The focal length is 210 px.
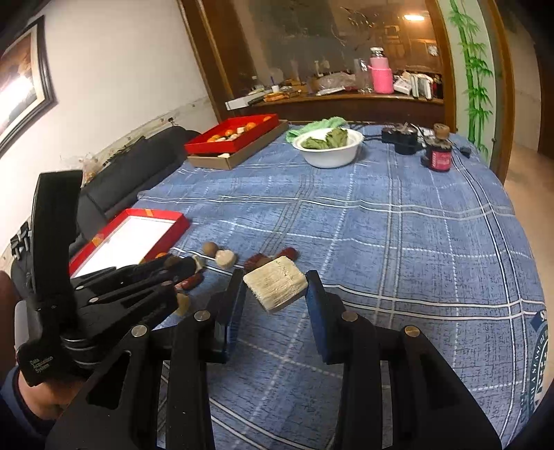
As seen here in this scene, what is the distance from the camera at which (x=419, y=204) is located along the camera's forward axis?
0.27m

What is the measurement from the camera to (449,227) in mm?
216

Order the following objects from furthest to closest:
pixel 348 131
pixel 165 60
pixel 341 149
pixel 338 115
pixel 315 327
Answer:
pixel 165 60 → pixel 338 115 → pixel 348 131 → pixel 341 149 → pixel 315 327

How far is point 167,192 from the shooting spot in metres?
0.55

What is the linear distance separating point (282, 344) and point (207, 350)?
0.13 meters

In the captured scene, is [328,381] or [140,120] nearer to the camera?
[328,381]

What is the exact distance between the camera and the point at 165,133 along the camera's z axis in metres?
1.26

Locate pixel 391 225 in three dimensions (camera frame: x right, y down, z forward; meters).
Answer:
(0.155, 0.000, 0.253)

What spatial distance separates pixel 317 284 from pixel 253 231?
0.729 feet

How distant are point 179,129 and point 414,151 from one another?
4.742 ft

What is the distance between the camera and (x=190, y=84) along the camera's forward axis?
139.4cm

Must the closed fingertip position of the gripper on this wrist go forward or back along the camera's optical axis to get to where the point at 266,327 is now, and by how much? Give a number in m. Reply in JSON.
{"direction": "forward", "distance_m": 0.065}

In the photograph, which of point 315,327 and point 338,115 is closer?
point 315,327

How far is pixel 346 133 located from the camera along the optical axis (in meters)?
0.42

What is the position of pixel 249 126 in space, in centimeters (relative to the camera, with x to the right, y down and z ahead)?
(-7.8, -30.8, 60.8)

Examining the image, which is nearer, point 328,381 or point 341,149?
point 328,381

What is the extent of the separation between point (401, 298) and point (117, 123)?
1763mm

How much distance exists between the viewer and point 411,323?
151 mm

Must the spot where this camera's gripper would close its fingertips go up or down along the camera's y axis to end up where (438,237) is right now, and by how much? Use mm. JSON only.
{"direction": "up", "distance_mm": 22}

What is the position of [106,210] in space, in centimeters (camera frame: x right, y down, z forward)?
(-105.1, -9.4, 102.7)

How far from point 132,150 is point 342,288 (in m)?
1.54

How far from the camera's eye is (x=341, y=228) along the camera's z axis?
0.909ft

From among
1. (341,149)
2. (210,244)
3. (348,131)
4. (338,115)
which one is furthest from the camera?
(338,115)

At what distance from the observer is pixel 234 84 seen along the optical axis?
1.16 m

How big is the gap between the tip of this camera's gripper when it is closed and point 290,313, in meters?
0.09

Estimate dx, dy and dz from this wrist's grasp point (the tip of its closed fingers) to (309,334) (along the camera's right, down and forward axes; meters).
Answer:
(0.032, 0.065, 0.048)

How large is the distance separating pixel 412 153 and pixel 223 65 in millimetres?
1266
